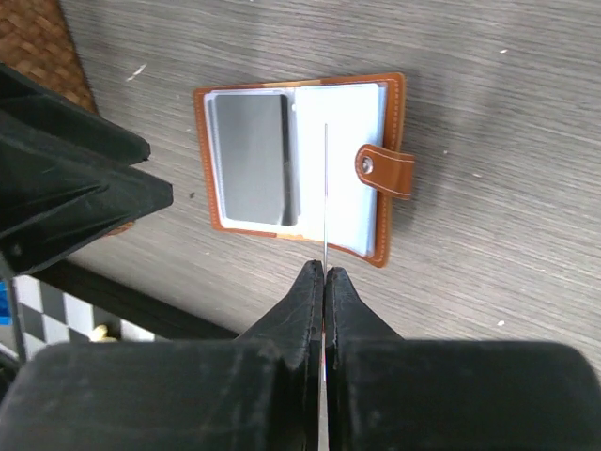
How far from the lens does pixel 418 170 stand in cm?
23.4

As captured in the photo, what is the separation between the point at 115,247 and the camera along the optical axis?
38.4cm

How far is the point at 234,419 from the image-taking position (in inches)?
1.26

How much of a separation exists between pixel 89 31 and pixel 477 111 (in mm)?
296

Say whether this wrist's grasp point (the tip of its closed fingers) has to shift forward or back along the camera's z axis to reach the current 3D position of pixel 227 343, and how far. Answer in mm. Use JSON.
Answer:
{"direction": "back", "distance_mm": 113}

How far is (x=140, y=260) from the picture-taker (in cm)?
37.2

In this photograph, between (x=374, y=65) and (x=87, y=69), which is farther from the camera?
(x=87, y=69)

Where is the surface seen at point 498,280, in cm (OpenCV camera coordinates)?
(11.6, 3.2, 22.8)

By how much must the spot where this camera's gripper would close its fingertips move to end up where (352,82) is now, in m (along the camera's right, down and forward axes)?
(0.020, -0.097, 0.074)

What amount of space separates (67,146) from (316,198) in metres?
0.137

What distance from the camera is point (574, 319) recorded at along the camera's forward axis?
0.213m

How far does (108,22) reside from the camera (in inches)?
12.41

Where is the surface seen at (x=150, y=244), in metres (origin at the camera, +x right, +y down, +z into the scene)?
(-0.128, 0.017, 0.361)

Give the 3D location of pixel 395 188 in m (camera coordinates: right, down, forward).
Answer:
(0.047, -0.018, 0.198)

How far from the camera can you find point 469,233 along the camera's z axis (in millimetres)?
229

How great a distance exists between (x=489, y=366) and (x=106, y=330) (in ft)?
1.257

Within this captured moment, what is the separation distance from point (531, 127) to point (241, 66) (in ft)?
0.595

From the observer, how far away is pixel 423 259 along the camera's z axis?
0.809ft

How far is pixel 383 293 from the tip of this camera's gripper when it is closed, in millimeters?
129

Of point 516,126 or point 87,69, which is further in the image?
point 87,69

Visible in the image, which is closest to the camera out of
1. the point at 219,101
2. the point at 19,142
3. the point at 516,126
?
the point at 19,142

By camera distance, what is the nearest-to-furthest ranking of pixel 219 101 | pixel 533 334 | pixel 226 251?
1. pixel 533 334
2. pixel 219 101
3. pixel 226 251

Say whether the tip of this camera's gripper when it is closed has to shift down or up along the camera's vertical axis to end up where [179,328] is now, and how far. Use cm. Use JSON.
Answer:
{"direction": "down", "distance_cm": 6.7}

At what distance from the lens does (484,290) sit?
23.4 centimetres

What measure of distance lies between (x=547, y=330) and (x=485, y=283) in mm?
44

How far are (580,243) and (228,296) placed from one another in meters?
0.249

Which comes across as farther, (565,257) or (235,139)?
(235,139)
